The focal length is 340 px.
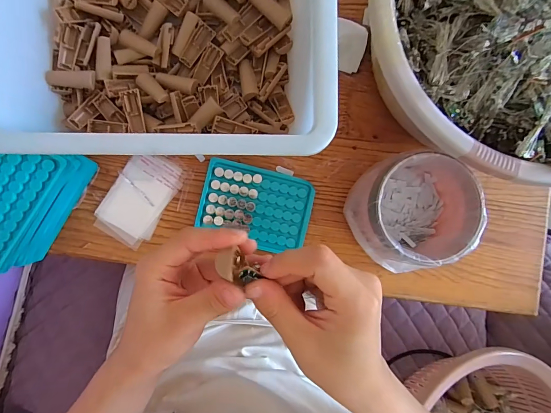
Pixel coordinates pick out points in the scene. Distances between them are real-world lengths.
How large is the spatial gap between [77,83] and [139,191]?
135mm

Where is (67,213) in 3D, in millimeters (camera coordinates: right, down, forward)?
(-243, 8, 382)

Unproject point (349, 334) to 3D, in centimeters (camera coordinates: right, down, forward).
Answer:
(4.1, 7.1, 19.1)

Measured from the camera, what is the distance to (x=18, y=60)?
0.315 metres

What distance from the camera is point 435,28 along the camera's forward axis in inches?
13.38

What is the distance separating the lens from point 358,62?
43.2 cm

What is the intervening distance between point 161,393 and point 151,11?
427 millimetres

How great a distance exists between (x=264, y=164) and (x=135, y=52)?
0.201 meters

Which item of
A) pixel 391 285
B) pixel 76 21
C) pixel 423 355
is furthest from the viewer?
pixel 423 355

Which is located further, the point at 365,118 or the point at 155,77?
the point at 365,118

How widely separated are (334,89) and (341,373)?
233 mm

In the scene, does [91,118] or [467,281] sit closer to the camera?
[91,118]

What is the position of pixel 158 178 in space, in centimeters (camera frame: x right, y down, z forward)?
(-14.4, -3.5, 40.8)

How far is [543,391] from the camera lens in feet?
1.568

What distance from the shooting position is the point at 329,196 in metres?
0.436

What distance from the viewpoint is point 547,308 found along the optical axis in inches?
22.70

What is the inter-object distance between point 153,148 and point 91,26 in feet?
0.635

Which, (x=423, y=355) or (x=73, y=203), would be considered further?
(x=423, y=355)

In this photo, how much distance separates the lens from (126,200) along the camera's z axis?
0.401 meters

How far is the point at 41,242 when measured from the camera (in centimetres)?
36.1

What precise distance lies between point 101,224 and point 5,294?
0.186 meters

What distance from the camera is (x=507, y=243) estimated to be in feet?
1.496

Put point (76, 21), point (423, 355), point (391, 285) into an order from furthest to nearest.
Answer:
point (423, 355)
point (391, 285)
point (76, 21)
